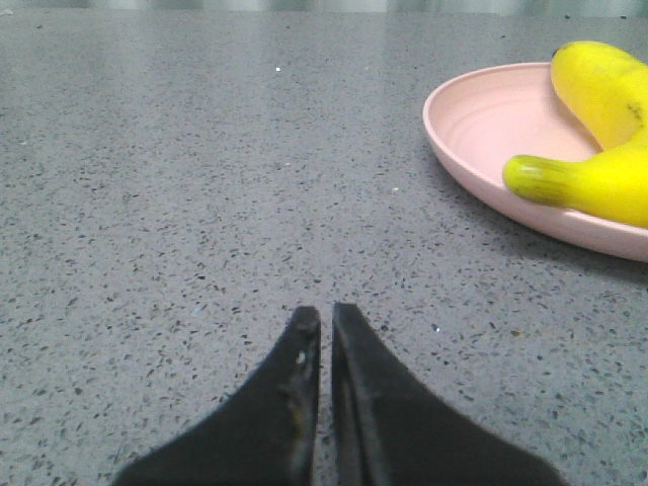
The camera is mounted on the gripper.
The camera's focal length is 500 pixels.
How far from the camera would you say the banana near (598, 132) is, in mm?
The camera is 265mm from the banana near (598, 132).

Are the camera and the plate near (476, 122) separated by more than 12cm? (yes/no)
yes

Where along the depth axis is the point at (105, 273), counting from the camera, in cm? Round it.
Roughly 20cm.

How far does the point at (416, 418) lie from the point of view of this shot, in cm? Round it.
7cm, roughly.

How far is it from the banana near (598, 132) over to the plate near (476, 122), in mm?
Best guess: 67mm.

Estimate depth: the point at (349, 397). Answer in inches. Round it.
The camera is 3in from the point at (349, 397).

